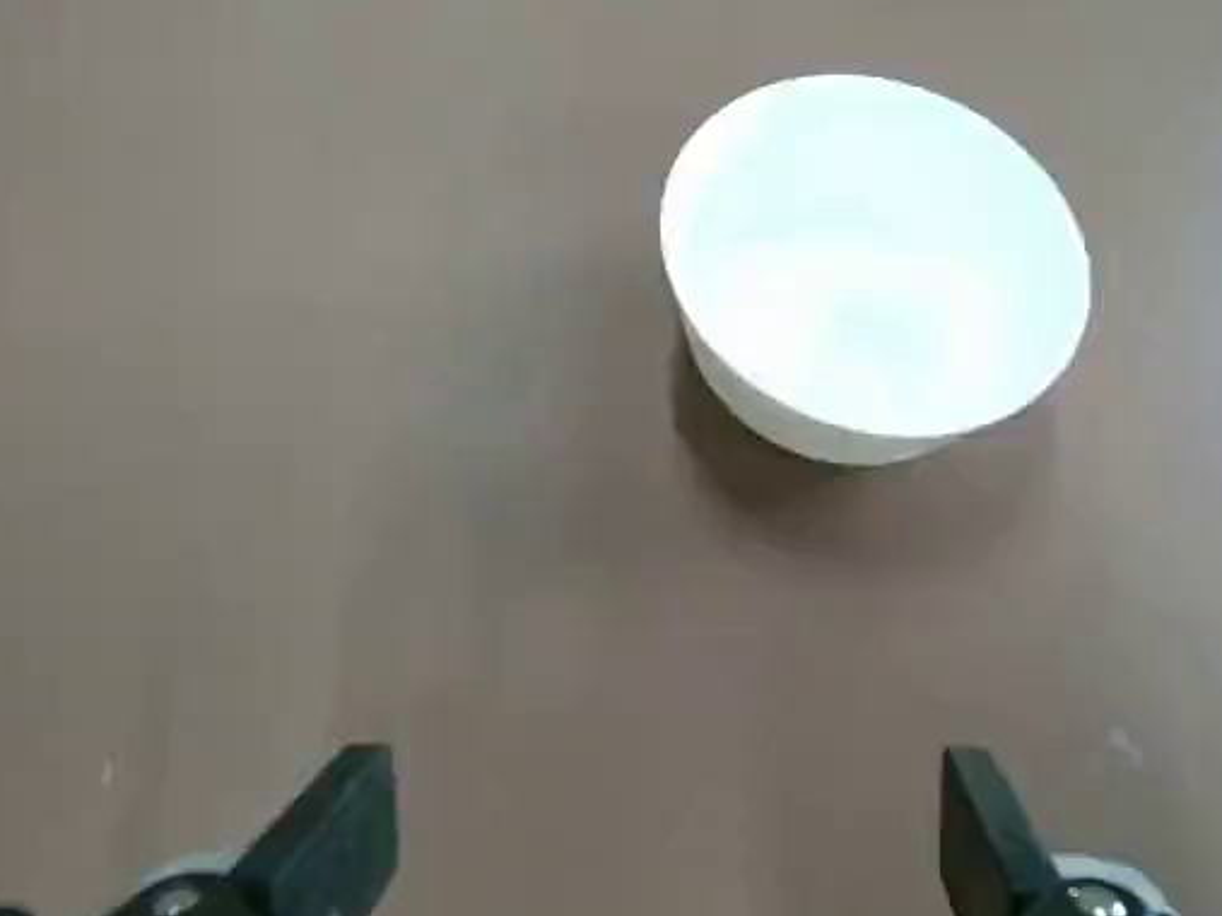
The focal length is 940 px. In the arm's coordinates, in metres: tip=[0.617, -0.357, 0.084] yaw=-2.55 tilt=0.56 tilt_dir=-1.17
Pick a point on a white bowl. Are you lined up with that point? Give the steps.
White bowl: at (876, 261)
Where the gripper would land: (654, 799)
Gap right in the picture ≈ 0.065 m
Gap up in the picture ≈ 0.162 m
Picture right, in the arm's axes = (cos(yaw), sin(yaw)) = (cos(-2.55), sin(-2.55)) = (-0.830, -0.558)
Picture up, in the arm's axes = (-sin(yaw), cos(yaw)) = (0.558, -0.830)
Move = gap right * picture right + gap up * picture up = 0.065 * (-0.830, -0.558) + 0.162 * (0.558, -0.830) = (0.036, -0.171) m
New position = tip + move = (0.617, -0.357) + (0.036, -0.171) = (0.653, -0.528) m
Distance to move = sqrt(0.036^2 + (-0.171)^2) = 0.175 m
Lined up (within 0.02 m)? 0.175 >= 0.02, so no
